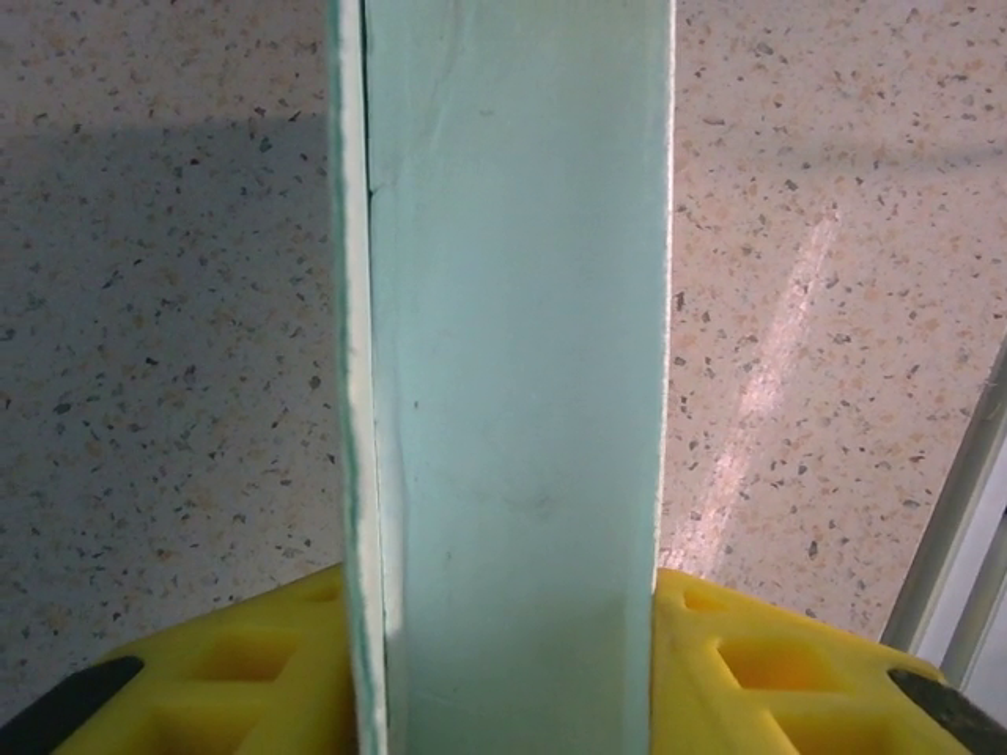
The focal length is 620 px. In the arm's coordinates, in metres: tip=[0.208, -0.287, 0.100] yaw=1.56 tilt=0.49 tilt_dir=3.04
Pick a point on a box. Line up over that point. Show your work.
Box: pixel (512, 378)
Where the gripper would land: (511, 601)
Error right in the picture ≈ 0.000 m
Error up in the picture ≈ 0.034 m
Picture right, in the arm's axes = (cos(yaw), sin(yaw)) = (cos(1.56), sin(1.56)) = (0.011, 1.000)
Picture up, in the arm's axes = (-sin(yaw), cos(yaw)) = (-1.000, 0.011)
Move = error right · picture right + error up · picture up = 0.000 · (0.011, 1.000) + 0.034 · (-1.000, 0.011) = (-0.034, 0.000) m
New position = tip + move = (0.208, -0.287) + (-0.034, 0.000) = (0.174, -0.287) m
Length of the move = √((-0.034)² + 0.000²) = 0.034 m
Lined up before the move (within 0.02 m)? 0.034 ≥ 0.02, so no
